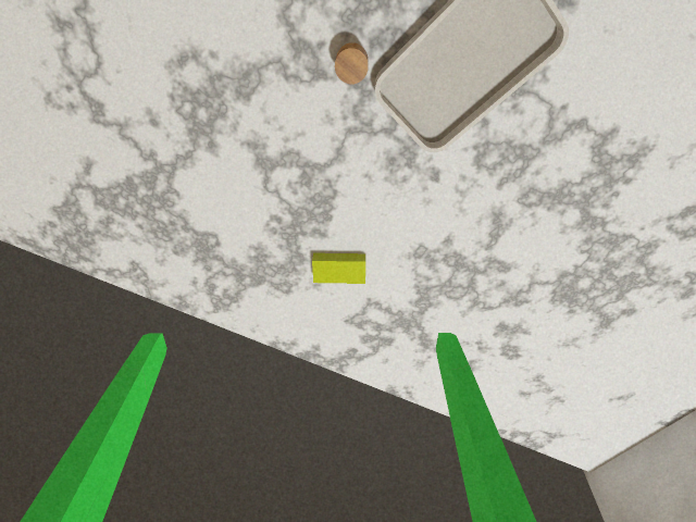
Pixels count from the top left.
Find the depth of the tray at x=468, y=65.
a. 73.6 cm b. 37.9 cm
Answer: b. 37.9 cm
Compare the block at x=339, y=268 with the cylinder at x=351, y=63: which one is closer to the camera?
a. the cylinder b. the block
Answer: a. the cylinder
From this vantage point, how far off is the spot at x=255, y=70?
a. 78.4 cm b. 158.2 cm c. 38.9 cm
Answer: c. 38.9 cm
Could you estimate how far the spot at x=539, y=243 is from the camera?
a. 102.7 cm b. 218.6 cm c. 465.4 cm d. 48.2 cm
Answer: d. 48.2 cm
Tell me the distance from the viewpoint to the spot at x=469, y=26.
a. 54.2 cm b. 36.1 cm
Answer: b. 36.1 cm
